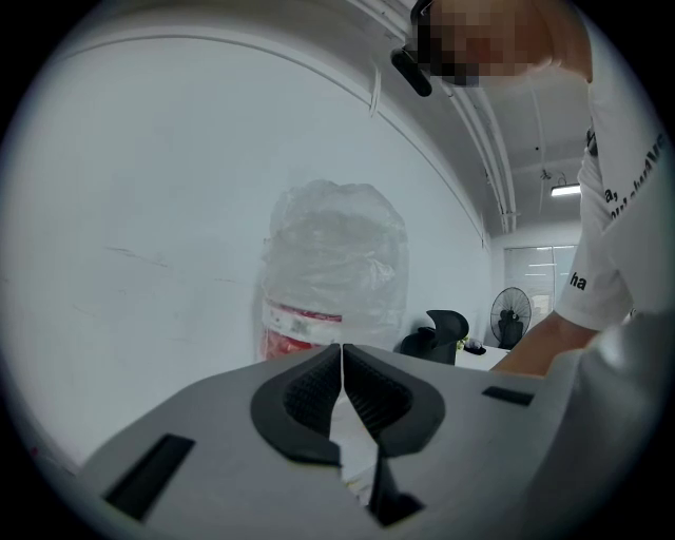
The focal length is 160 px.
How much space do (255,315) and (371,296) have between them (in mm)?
279

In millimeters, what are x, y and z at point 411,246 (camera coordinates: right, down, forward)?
(343, -100, 701)

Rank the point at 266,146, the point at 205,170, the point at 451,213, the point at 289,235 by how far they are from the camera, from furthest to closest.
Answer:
the point at 451,213 → the point at 266,146 → the point at 205,170 → the point at 289,235

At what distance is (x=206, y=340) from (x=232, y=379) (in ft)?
1.098

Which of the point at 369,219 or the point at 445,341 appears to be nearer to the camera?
the point at 369,219

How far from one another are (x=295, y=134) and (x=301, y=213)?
0.414 meters

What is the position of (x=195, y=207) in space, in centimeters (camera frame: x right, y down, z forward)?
(-31.3, -13.3, 26.7)

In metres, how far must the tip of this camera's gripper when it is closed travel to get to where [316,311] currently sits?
0.082

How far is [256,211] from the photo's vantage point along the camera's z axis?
343 mm

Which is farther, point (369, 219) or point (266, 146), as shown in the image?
point (266, 146)

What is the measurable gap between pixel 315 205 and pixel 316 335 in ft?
0.523

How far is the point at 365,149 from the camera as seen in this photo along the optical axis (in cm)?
56.1

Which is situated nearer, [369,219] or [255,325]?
[369,219]

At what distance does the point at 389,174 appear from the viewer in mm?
635

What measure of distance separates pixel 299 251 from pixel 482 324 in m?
3.131

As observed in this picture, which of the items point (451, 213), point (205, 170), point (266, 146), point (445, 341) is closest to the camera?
point (205, 170)

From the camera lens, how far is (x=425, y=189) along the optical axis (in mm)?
834

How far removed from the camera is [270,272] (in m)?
0.213

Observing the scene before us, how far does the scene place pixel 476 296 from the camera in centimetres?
153.8

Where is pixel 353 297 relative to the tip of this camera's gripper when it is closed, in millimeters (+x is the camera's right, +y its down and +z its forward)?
(11, -17, 79)

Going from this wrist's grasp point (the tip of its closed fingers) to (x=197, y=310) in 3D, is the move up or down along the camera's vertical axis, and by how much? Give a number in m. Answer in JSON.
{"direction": "down", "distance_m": 0.038}

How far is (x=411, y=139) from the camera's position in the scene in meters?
0.801

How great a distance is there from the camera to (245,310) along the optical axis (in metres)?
0.321

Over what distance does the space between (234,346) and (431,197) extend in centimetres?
118.2

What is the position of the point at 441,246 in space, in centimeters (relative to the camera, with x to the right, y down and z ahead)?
(65.5, -13.7, 90.6)

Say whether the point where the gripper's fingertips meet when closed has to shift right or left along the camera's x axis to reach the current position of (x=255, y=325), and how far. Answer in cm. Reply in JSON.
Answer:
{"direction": "left", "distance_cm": 19.8}

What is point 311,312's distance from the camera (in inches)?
7.28
